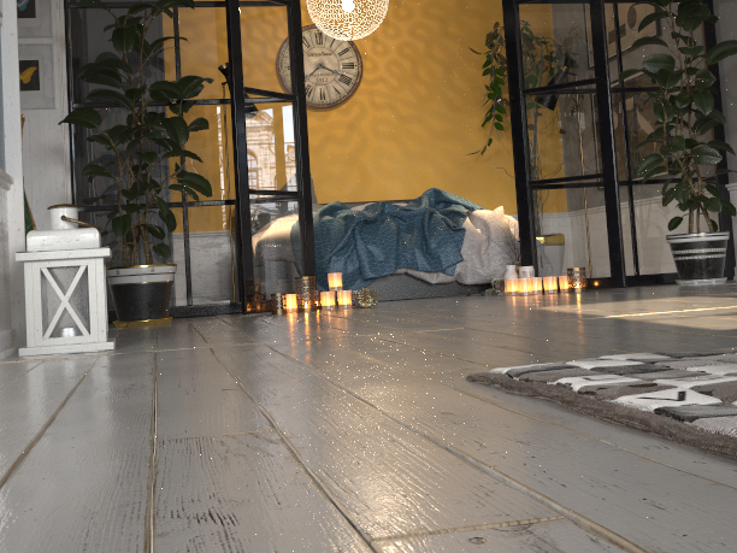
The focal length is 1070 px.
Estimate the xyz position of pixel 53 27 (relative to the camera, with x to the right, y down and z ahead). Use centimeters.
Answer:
(-172, -136, 574)

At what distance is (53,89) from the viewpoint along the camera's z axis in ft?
18.8

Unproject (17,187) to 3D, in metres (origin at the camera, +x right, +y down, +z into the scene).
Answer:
(-1.22, -0.31, 3.71)

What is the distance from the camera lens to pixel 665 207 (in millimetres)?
6585

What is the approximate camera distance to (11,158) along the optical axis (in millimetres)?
3707

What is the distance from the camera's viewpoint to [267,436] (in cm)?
136

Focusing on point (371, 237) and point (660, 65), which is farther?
point (371, 237)

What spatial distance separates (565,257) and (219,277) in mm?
2011

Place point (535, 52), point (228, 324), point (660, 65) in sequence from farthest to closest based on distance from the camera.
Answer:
1. point (535, 52)
2. point (660, 65)
3. point (228, 324)

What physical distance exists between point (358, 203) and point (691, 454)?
7806 mm

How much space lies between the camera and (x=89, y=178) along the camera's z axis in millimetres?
5383

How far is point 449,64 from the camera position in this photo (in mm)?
9072

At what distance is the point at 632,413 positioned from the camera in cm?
123

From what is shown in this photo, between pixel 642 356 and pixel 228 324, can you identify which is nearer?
pixel 642 356

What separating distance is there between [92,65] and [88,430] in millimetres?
4371

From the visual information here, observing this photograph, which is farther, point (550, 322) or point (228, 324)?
point (228, 324)

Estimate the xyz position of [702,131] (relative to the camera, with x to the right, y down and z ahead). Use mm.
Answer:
(2015, -870, 6346)

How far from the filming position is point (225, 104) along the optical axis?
6.06m

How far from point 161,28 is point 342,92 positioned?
9.88 ft

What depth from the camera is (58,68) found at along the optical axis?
18.8 ft

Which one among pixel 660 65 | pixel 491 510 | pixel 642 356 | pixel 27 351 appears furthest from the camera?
pixel 660 65

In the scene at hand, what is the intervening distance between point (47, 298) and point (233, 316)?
7.83 feet

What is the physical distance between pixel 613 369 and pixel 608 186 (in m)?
4.61
